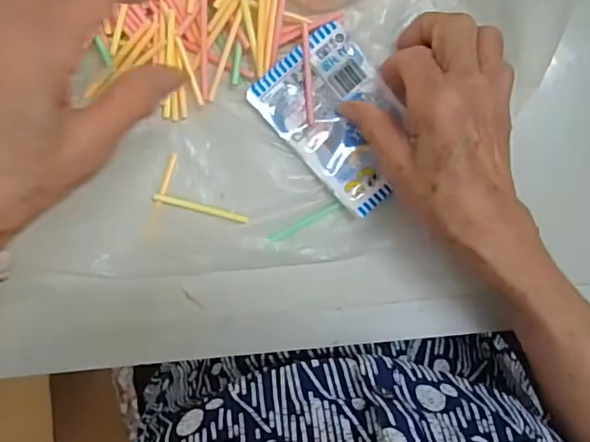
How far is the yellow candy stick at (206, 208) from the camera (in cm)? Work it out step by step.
Opposite edges: (153, 195), (248, 220)
Physical size ≈ 6.3 cm
Apparent size = √((248 - 153)² + (220 - 195)²) = 98 px
Focal length ≈ 540 px
Distance = focal length × physical size / apparent size = 540 × 6.3 / 98 = 34.7 cm
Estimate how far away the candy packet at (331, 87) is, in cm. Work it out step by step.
Opposite edges: (276, 63), (392, 192)
Physical size ≈ 10.8 cm
Apparent size = √((392 - 276)² + (192 - 63)²) = 173 px
Distance = focal length × physical size / apparent size = 540 × 10.8 / 173 = 33.7 cm
